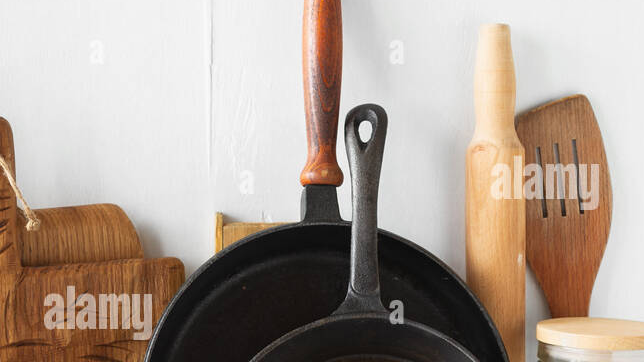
Distance, the wooden rolling pin at (496, 205) to the cast iron skillet at (284, 288)?

0.16 m or so.

If you measured straight from the slotted wooden spatula at (565, 201) to point (508, 11) with a ruler, what would you get?

Roughly 0.14 m in a straight line.

From where this photo was taken, how far away is the cast iron skillet at (284, 288)?

Somewhere near 1.26 m.

From this vantage point, how far off is the slotted wooden spatula at (565, 201)?

Estimated at 1.30 m.

How far apart, point to point, are point (51, 217) and point (507, 70)?

That's roughly 0.34 m.

What's the range from the camera to the wooden rolling pin?

The depth is 1.28 m.

point (434, 307) further than 2.2 m from cam

nope

